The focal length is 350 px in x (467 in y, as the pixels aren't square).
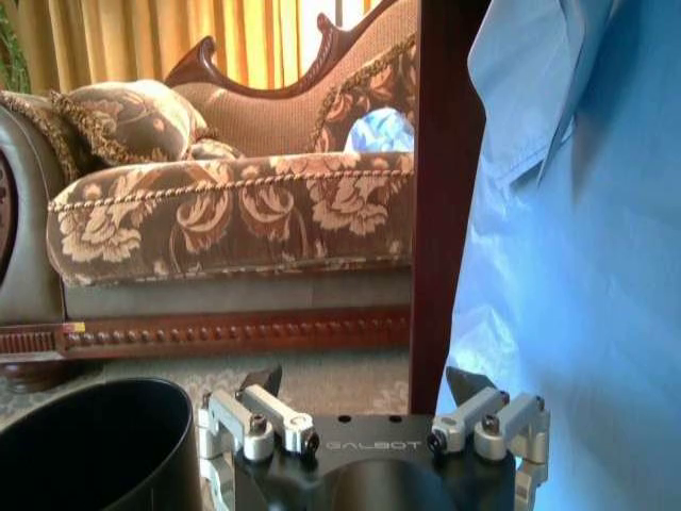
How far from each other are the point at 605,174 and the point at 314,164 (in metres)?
0.752

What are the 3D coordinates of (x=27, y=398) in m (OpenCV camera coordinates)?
(-0.875, 0.282, 0.949)

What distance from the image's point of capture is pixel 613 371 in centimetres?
17.4

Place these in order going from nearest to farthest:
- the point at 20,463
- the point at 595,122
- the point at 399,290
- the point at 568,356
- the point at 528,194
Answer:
the point at 595,122
the point at 568,356
the point at 528,194
the point at 20,463
the point at 399,290

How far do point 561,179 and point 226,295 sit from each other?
876 millimetres

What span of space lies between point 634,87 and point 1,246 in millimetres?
1238

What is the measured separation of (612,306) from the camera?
17.4cm

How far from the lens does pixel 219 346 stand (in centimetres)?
96.0

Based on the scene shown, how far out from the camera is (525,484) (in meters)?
0.150

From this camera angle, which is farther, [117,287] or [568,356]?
[117,287]

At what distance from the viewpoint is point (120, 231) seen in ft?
2.710

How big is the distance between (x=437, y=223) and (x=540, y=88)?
0.379 meters

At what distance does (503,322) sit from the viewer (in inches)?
10.31

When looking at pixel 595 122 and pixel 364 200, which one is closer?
pixel 595 122

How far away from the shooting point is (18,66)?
1.978 metres

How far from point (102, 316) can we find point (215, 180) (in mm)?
443

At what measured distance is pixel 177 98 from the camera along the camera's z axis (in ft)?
4.434

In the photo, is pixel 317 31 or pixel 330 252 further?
pixel 317 31

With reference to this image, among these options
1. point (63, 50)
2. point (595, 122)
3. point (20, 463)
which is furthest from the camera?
point (63, 50)

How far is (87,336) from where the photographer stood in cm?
93.3

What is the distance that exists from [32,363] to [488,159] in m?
1.229

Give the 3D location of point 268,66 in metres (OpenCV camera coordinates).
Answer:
(-0.500, -0.976, 2.291)

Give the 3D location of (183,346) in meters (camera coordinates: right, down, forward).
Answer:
(-0.443, 0.174, 0.951)
